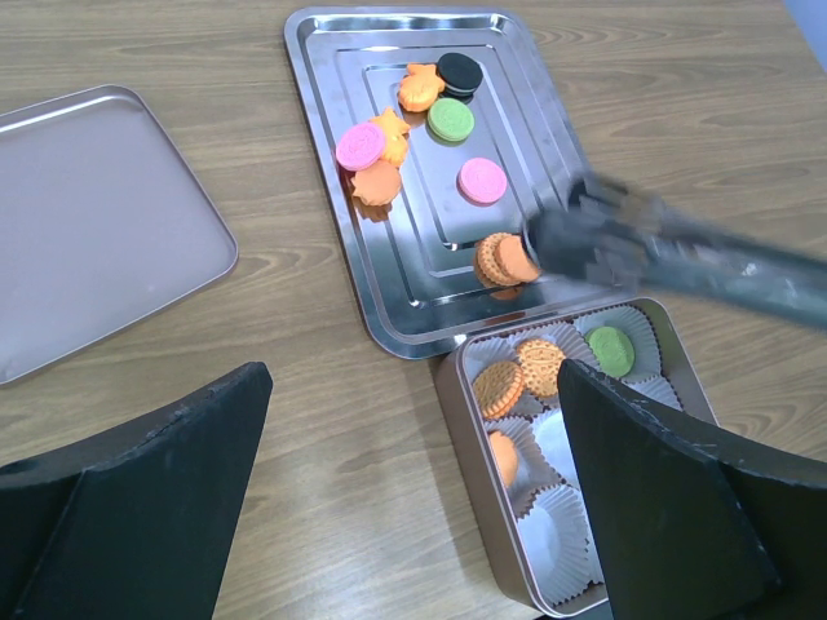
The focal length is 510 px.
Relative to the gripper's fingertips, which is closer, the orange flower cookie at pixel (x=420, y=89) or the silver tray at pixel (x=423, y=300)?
the silver tray

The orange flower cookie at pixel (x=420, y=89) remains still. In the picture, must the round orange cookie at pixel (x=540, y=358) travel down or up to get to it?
up

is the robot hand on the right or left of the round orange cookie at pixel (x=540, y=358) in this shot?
left

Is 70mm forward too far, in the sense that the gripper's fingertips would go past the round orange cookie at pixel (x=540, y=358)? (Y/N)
N

